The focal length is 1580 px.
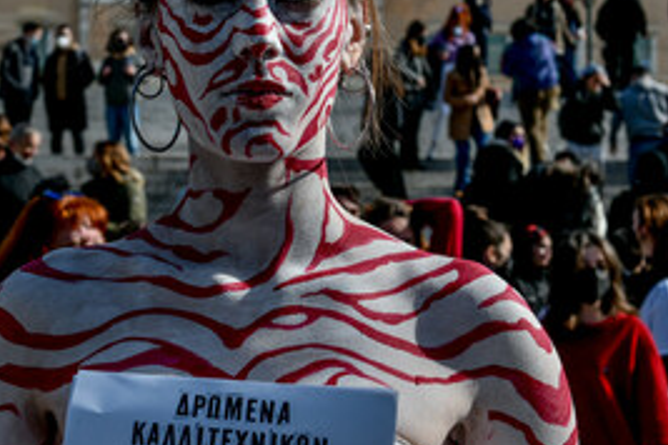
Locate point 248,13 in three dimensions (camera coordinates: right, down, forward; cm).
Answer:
(-11, -27, 202)

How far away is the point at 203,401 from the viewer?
1780mm

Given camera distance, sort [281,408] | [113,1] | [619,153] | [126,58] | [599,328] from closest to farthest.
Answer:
1. [281,408]
2. [113,1]
3. [599,328]
4. [126,58]
5. [619,153]

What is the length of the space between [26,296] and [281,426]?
44cm

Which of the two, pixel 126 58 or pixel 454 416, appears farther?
pixel 126 58

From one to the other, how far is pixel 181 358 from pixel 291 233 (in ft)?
0.80

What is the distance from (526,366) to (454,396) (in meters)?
0.11

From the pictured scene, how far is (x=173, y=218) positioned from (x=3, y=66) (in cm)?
1772

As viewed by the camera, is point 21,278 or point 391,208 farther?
point 391,208

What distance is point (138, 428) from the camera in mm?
1777

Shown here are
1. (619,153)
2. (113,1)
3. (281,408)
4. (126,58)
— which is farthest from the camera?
(619,153)

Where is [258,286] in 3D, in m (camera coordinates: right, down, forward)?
(-0.10, 0.08, 2.01)

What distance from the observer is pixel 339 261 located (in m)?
2.06

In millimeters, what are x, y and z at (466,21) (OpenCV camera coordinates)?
(1459, -2220, 17476)

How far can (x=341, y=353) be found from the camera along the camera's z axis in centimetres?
194

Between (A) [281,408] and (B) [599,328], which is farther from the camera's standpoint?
(B) [599,328]

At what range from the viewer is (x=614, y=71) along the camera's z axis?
72.8 feet

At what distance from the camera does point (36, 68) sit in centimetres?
2034

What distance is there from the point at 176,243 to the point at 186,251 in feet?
0.08

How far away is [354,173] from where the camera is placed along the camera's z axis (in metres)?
17.7

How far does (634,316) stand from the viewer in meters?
5.91

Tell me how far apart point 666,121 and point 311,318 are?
12.7 meters

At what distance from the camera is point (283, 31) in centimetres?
204
